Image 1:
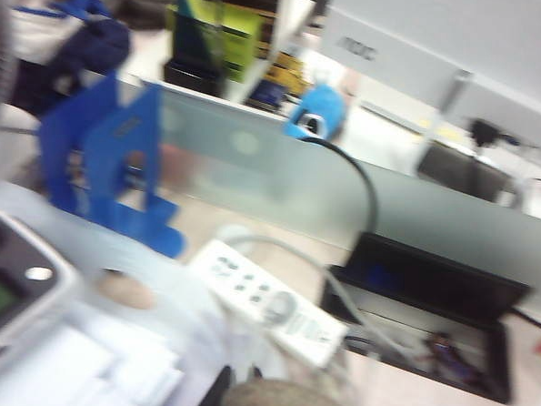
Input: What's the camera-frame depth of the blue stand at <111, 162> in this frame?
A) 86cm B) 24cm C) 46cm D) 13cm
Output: C
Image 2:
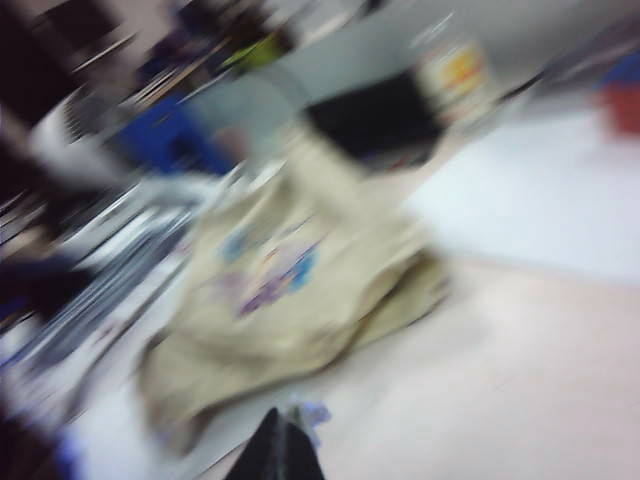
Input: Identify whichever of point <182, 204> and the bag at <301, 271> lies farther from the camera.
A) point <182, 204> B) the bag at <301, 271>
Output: A
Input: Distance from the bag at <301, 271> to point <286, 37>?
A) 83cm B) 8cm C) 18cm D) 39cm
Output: A
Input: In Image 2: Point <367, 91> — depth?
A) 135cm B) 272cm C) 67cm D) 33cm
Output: C
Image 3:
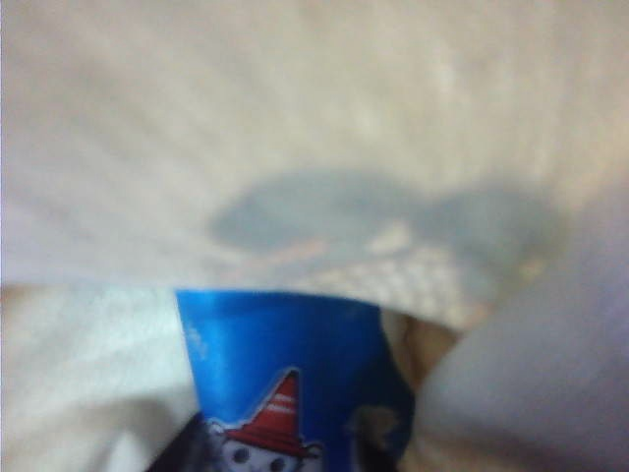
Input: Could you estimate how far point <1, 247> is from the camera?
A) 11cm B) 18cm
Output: A
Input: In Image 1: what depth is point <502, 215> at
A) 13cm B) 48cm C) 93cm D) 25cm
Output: B
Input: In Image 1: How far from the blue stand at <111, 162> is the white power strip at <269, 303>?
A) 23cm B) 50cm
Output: A
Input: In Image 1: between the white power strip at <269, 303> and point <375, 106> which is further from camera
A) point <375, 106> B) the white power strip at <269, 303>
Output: A
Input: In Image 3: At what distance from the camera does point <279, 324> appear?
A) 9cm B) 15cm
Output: A
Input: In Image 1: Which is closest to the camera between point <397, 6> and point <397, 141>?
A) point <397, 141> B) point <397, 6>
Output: B
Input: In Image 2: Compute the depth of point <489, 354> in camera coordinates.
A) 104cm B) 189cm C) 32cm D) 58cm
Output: C
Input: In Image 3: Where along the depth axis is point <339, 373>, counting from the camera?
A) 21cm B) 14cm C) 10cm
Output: C
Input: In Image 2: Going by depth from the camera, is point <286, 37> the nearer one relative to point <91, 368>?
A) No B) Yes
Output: A
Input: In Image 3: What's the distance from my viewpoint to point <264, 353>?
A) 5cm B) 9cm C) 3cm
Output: B
